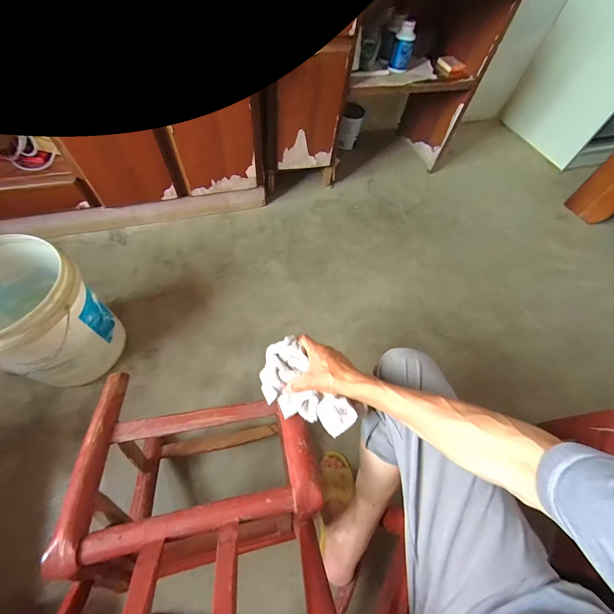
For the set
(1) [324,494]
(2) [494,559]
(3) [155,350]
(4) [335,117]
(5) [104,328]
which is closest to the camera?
(2) [494,559]

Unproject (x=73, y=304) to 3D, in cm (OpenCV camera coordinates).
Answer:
(-52.6, -0.5, 64.1)

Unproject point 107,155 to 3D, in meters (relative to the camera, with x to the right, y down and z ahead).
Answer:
(-0.639, -0.484, 0.911)

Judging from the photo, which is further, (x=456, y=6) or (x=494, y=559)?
(x=456, y=6)

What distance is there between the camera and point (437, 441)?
0.373 m

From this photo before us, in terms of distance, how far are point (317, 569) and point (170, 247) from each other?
1061 mm

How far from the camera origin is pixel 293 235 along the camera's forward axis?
1.145 meters

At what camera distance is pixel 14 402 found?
79.8cm

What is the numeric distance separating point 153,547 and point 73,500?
0.449ft

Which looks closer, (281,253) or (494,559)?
(494,559)

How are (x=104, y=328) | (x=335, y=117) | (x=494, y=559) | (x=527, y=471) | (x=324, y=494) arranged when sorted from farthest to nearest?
(x=335, y=117), (x=104, y=328), (x=324, y=494), (x=494, y=559), (x=527, y=471)

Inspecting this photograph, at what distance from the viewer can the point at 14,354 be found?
2.006ft

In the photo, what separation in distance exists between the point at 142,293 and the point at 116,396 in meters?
0.527

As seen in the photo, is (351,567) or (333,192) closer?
(351,567)

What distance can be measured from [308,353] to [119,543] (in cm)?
36.7

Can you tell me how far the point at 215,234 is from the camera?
112.6 cm

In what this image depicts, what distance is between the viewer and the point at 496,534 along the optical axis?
14.51 inches

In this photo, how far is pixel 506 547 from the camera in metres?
0.361

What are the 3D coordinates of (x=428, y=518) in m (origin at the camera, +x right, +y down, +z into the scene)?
(0.174, 0.304, 0.409)

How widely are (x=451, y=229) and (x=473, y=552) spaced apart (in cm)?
120.9

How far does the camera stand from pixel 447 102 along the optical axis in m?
1.176

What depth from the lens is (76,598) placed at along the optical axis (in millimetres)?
376

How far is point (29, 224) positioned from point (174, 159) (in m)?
0.601
